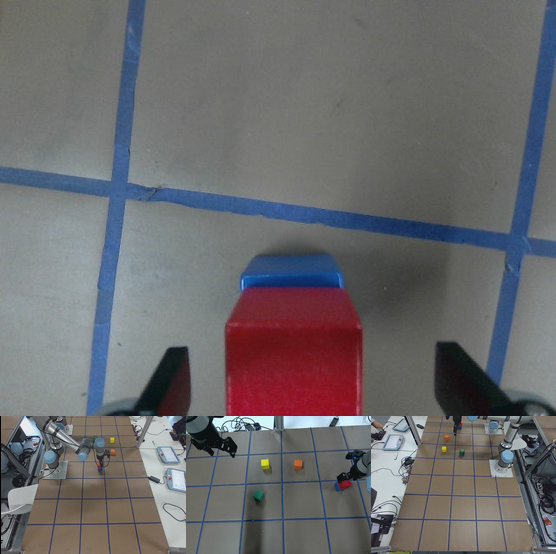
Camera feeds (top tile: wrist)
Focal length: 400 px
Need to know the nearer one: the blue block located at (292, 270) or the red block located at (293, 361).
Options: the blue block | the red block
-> the red block
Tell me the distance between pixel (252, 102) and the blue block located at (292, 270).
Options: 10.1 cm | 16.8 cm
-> 10.1 cm
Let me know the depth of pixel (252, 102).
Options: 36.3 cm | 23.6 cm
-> 23.6 cm
